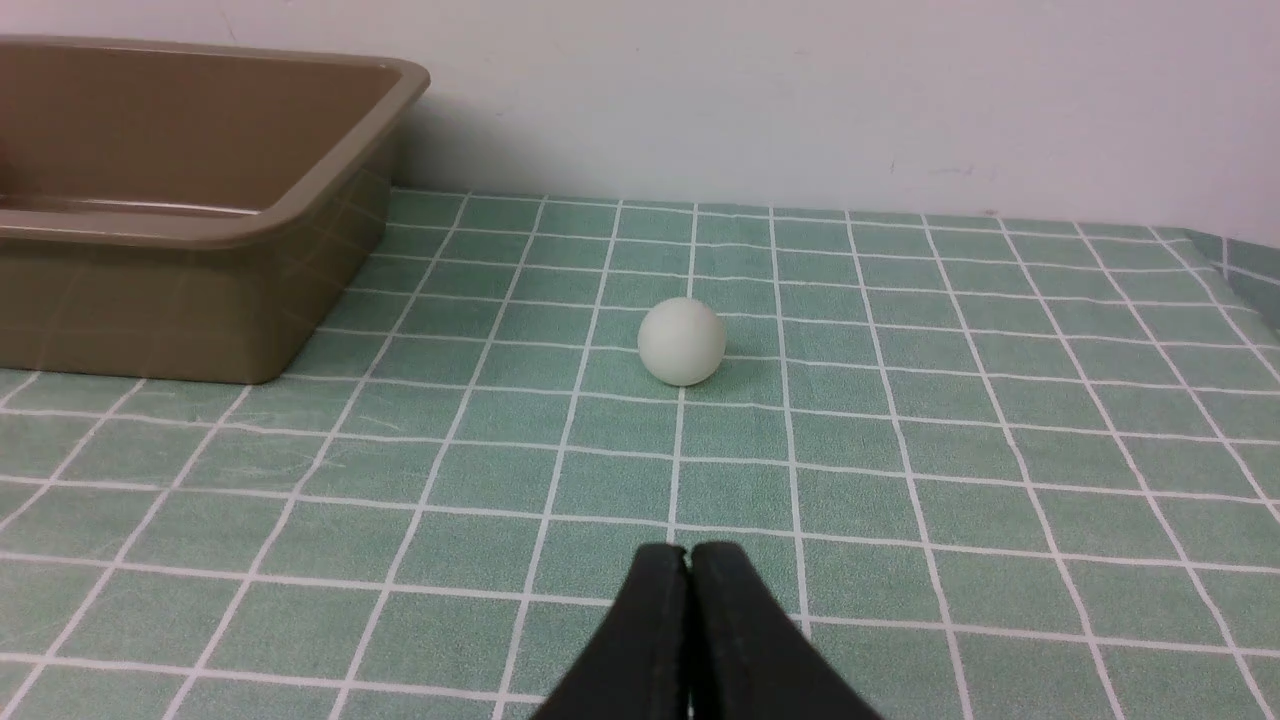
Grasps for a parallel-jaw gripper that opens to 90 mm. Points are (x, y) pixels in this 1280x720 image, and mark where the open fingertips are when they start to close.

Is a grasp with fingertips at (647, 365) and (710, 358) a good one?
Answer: No

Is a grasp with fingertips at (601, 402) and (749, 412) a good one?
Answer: No

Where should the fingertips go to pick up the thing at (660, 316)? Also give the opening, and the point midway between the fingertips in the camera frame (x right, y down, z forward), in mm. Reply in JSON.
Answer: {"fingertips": [[623, 369], [733, 354]], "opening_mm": 54, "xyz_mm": [9, -7, 422]}

